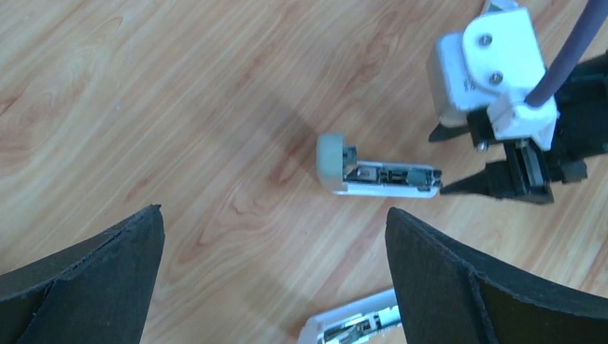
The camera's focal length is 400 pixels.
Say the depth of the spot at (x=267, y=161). Estimated at 35.1 centimetres.
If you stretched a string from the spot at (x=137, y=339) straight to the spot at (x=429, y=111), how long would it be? Approximately 34.2 centimetres.
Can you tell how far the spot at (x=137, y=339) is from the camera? 11.8 centimetres.
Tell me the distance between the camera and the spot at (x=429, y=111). The depth is 39.5 centimetres.
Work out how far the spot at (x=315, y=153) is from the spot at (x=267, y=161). Roughly 4.3 centimetres in a straight line.
